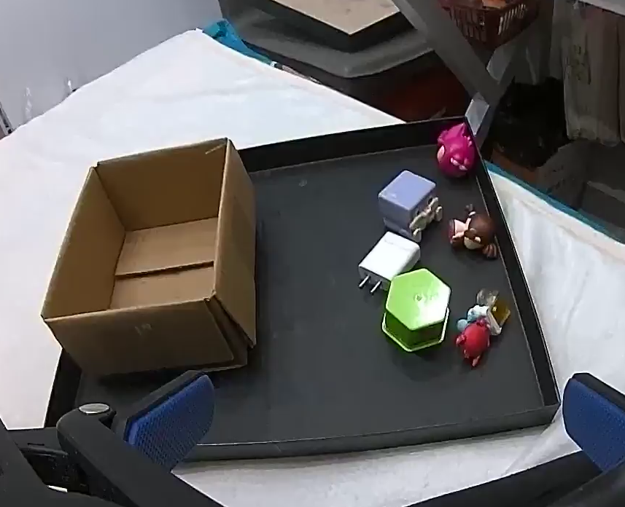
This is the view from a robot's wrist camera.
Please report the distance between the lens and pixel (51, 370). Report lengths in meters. 0.473
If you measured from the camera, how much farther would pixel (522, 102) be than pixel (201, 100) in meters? 0.137
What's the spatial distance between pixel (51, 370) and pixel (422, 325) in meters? 0.349
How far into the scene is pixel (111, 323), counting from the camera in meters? 0.381
